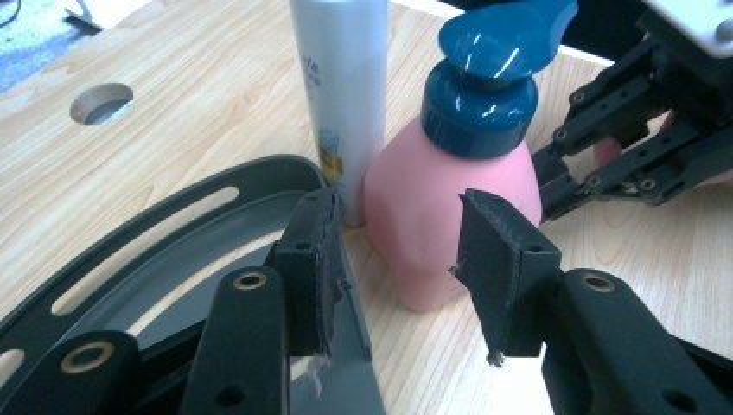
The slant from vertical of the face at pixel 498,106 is 41°.
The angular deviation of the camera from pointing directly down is 32°.
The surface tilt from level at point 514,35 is 10°.
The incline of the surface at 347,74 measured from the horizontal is 88°.
